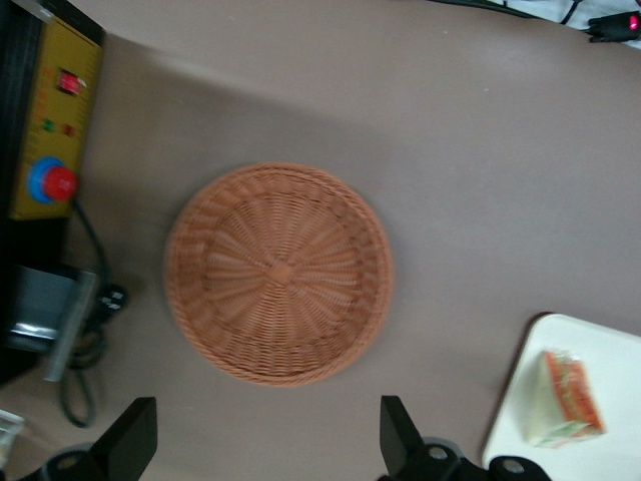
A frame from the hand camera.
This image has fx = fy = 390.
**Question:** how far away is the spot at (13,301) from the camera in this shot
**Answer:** about 0.468 meters

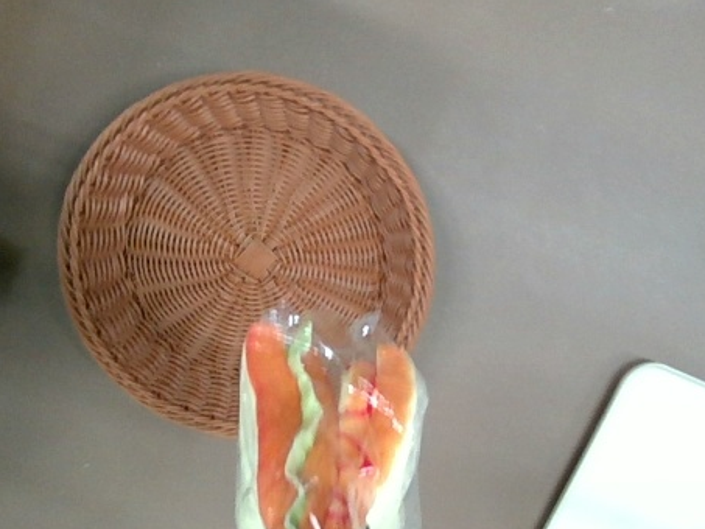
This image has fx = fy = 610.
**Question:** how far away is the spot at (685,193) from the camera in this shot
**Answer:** about 0.543 meters

